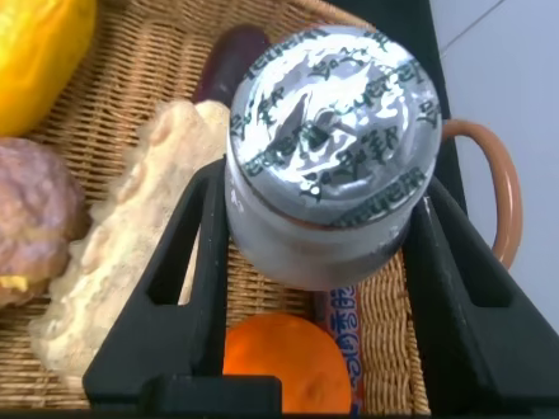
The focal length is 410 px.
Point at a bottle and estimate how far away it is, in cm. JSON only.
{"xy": [337, 128], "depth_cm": 7.4}
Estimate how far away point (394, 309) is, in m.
0.247
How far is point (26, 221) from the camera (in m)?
0.171
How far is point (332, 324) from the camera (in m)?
0.250
